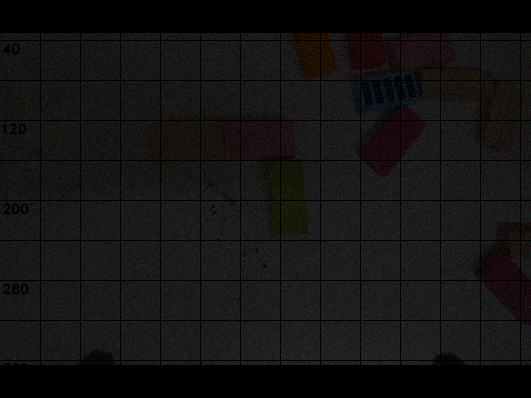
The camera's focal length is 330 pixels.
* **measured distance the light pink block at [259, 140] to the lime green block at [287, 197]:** 2.0in
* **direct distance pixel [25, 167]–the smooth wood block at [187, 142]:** 5.1in
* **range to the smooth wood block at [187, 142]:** 10.5in
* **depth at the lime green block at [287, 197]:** 10.6in
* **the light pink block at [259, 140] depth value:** 10.7in
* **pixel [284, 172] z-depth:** 10.7in
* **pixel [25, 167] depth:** 10.5in
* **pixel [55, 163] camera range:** 10.6in
